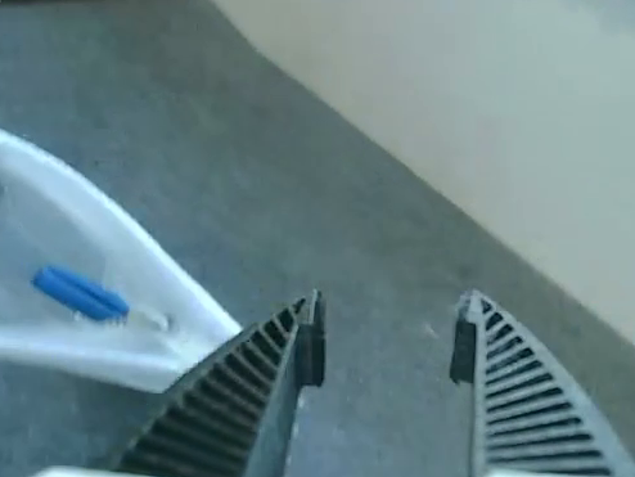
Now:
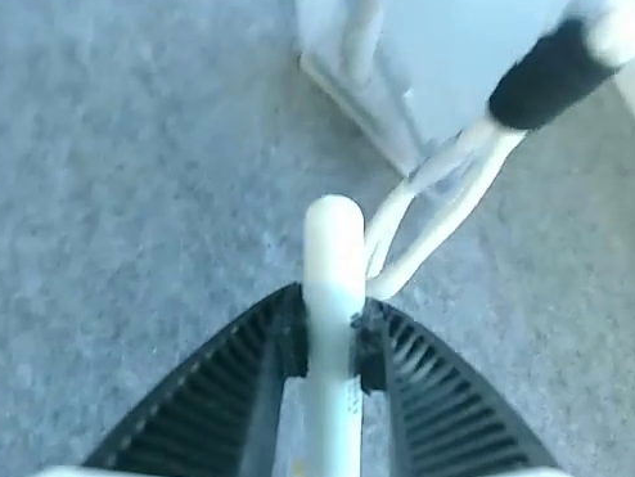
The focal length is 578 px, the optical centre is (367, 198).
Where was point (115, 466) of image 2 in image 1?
on the gripper
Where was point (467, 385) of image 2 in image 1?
on the gripper
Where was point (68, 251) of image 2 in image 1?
out of view
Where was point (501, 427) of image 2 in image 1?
on the gripper
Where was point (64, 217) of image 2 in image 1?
out of view
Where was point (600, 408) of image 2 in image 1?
out of view
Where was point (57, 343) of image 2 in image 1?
out of view
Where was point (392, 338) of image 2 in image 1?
on the gripper
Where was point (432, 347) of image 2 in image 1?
on the gripper
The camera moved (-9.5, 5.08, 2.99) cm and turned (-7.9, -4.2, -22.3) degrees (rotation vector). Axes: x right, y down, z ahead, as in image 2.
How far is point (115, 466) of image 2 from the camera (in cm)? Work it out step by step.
Same point in image 1: it moves with the camera, so can't triangulate
Depth by eye ≈ 7.7 cm
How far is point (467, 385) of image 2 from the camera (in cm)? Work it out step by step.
Same point in image 1: it moves with the camera, so can't triangulate
Depth by eye ≈ 9.7 cm
